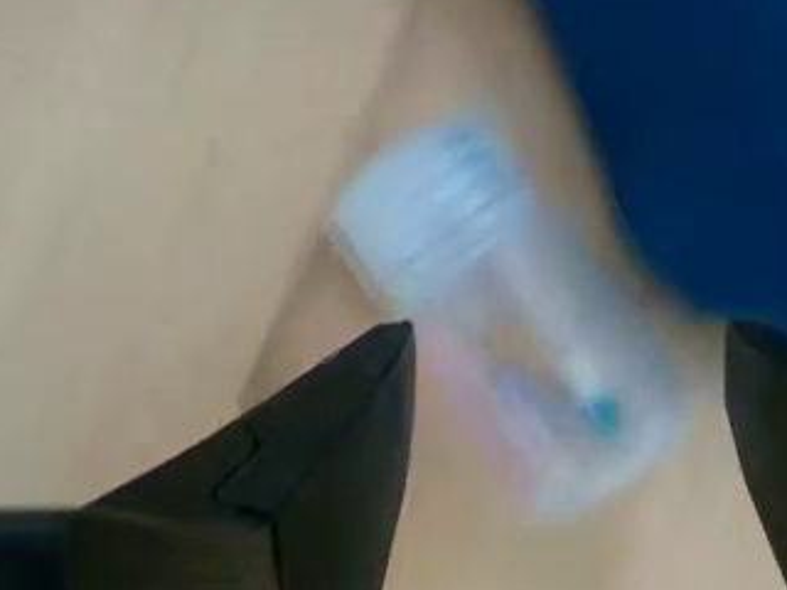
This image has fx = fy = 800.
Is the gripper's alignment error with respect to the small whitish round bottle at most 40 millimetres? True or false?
True

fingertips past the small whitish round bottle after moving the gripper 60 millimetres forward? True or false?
True

